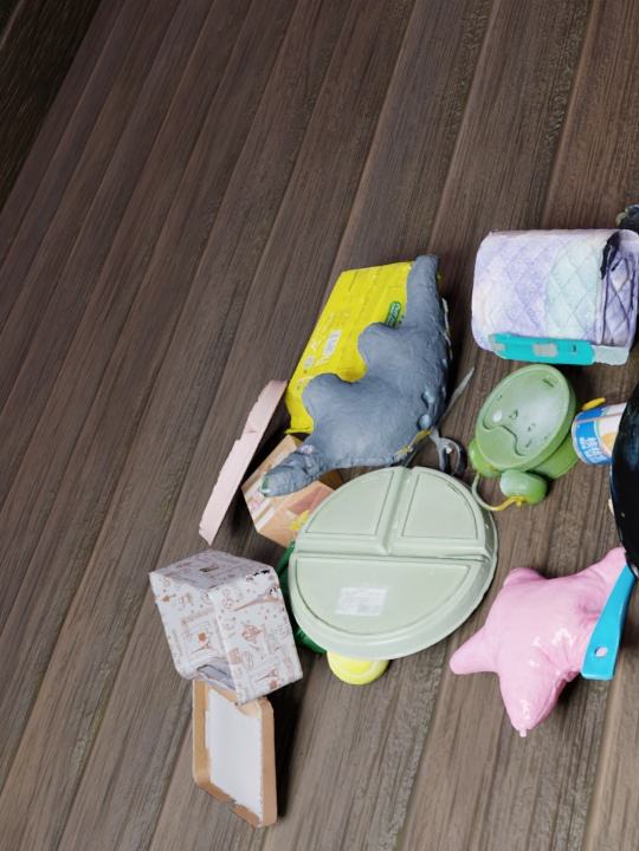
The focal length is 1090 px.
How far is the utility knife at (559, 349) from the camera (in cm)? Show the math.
Opposite edges: (492, 345), (628, 357)
Physical span across the view ≈ 13.6 cm
Span in the image = √((628 − 492)² + (357 − 345)²) = 137 px
Depth = focal length × physical span / span in the image = 1090 × 13.6 / 137 = 108.2 cm
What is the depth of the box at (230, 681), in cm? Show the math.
Opposite edges: (211, 549), (273, 824)
Physical span across the view ≈ 30.2 cm
Span in the image = √((273 − 211)² + (824 − 549)²) = 282 px
Depth = focal length × physical span / span in the image = 1090 × 30.2 / 282 = 116.7 cm
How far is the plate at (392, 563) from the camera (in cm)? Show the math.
Opposite edges: (287, 562), (498, 560)
Physical span across the view ≈ 21.7 cm
Span in the image = √((498 − 287)² + (562 − 560)²) = 211 px
Depth = focal length × physical span / span in the image = 1090 × 21.7 / 211 = 112.1 cm
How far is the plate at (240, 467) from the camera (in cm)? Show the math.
Opposite edges: (277, 380), (201, 538)
Physical span across the view ≈ 22.1 cm
Span in the image = √((277 − 201)² + (538 − 380)²) = 175 px
Depth = focal length × physical span / span in the image = 1090 × 22.1 / 175 = 137.7 cm
